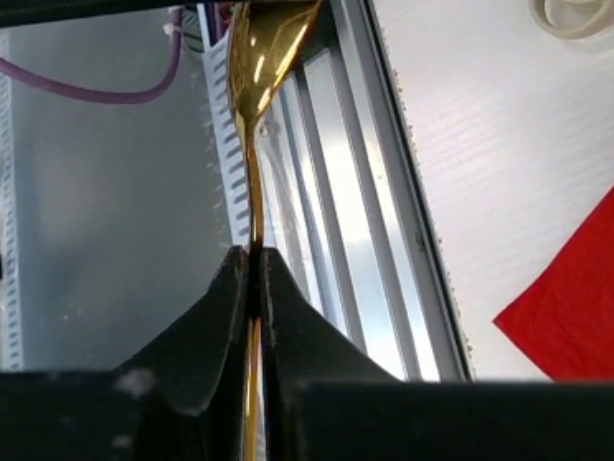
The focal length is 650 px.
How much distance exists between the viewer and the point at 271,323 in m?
0.100

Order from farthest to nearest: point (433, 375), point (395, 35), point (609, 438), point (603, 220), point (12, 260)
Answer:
point (12, 260)
point (395, 35)
point (433, 375)
point (603, 220)
point (609, 438)

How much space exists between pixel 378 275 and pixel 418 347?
4.2 centimetres

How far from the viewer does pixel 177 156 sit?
470 millimetres

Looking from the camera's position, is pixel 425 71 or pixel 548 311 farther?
pixel 425 71

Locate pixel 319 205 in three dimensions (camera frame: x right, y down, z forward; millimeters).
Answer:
(7, -15, 370)

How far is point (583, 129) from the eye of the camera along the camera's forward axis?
27.1 cm

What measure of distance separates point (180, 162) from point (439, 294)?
9.08 inches

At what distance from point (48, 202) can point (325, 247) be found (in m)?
0.369

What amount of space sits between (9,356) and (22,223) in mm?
136

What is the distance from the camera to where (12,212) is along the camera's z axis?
2.224 feet

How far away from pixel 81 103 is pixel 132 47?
93 millimetres

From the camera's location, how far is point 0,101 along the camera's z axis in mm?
727

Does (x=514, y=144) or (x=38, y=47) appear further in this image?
(x=38, y=47)

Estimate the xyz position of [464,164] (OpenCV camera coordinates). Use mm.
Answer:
(74, -32, 309)

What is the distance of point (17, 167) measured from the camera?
2.229ft

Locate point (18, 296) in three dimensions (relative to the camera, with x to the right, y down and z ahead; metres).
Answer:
(-0.295, 0.068, 0.649)

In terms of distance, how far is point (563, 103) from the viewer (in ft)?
0.910

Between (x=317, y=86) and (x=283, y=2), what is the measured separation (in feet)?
0.860

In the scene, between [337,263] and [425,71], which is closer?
[425,71]

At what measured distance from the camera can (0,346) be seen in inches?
26.38

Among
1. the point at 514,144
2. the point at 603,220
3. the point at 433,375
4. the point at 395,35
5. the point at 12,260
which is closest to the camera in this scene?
the point at 603,220

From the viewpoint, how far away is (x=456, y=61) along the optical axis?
314 millimetres
